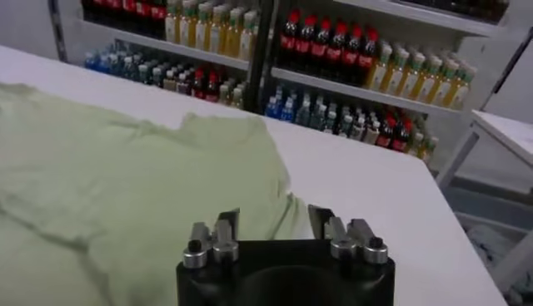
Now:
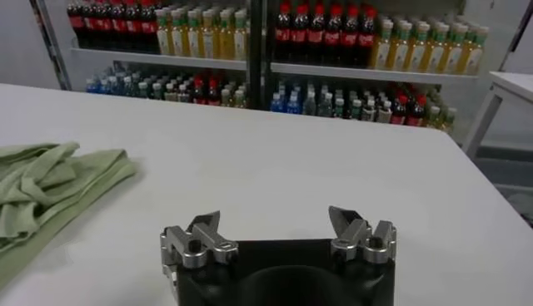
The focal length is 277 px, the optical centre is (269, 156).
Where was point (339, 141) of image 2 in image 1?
[326, 155]
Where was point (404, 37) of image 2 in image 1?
[400, 64]
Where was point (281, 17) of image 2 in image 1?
[288, 26]
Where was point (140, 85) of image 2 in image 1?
[140, 67]
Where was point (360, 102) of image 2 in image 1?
[351, 118]
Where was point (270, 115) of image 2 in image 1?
[264, 120]
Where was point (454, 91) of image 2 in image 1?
[438, 121]
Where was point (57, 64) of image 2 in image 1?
[59, 32]
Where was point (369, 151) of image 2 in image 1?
[352, 168]
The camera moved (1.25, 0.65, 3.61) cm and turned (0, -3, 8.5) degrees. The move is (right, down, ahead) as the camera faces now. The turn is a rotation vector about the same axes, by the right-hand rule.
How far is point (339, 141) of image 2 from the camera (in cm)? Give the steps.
In image 1: (326, 155)
Lens distortion: small
With the camera's turn undone = (326, 155) rotated by (0, 3, -8.5) degrees = (340, 145)
Parallax in y = 145 - 141 = 4 px, too small to triangulate
Estimated depth ≈ 49.9 cm
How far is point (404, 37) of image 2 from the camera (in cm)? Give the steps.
In image 1: (400, 64)
Lens distortion: small
With the camera's turn undone = (400, 64) rotated by (0, 3, -8.5) degrees = (403, 42)
Parallax in y = 42 - 37 = 5 px, too small to triangulate
Estimated depth ≈ 113.1 cm
